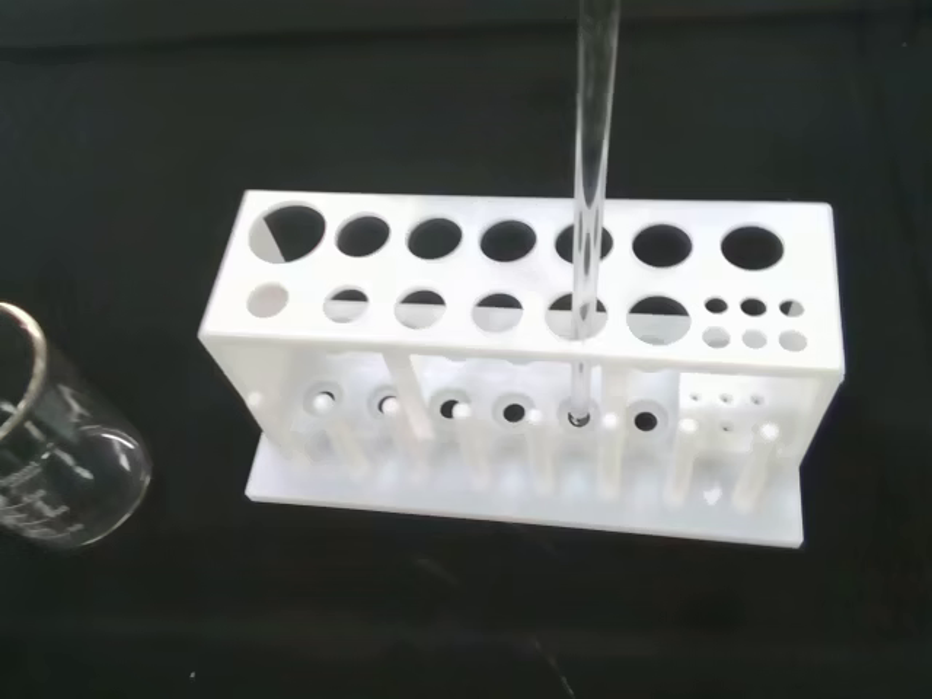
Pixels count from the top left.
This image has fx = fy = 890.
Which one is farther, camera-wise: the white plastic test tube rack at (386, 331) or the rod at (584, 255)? The white plastic test tube rack.
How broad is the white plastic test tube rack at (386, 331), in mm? 131 mm.
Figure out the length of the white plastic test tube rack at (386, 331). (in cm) 22.6 cm.
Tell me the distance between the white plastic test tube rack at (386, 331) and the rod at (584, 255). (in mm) 87 mm.
